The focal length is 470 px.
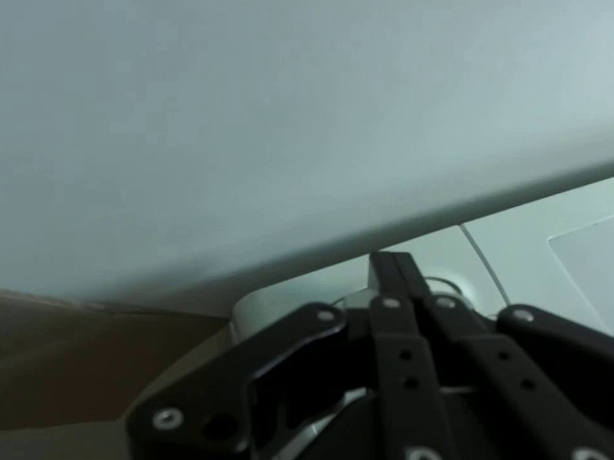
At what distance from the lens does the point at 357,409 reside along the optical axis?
0.296 ft

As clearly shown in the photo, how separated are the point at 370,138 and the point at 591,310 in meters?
0.116

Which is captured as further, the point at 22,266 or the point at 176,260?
the point at 176,260

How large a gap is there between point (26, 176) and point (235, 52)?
63 mm

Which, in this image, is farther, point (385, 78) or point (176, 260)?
point (176, 260)

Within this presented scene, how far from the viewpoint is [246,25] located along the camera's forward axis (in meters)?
0.110

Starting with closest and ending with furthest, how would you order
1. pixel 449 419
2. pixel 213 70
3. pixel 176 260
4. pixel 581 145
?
pixel 449 419 → pixel 213 70 → pixel 176 260 → pixel 581 145

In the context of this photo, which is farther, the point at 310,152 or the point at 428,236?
the point at 428,236

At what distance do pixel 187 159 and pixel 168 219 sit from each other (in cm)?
2.8

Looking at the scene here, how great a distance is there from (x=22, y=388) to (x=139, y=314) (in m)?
0.067

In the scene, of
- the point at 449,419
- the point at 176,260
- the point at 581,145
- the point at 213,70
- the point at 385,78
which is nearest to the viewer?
the point at 449,419

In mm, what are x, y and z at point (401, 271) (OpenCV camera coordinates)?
(30, 13, 150)

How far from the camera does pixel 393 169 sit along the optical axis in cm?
18.5

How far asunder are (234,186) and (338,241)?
74mm

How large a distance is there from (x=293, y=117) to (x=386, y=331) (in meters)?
0.070

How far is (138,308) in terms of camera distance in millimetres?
198

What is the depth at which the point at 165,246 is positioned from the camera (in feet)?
0.552

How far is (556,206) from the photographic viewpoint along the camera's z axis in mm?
216

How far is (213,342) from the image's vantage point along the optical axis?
246 mm

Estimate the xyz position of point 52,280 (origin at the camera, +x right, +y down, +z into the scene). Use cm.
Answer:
(-8.7, 1.7, 16.1)

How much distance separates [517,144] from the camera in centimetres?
20.6

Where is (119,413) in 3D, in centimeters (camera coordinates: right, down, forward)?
(-11.0, 10.8, 27.4)

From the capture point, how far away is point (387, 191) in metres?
0.197
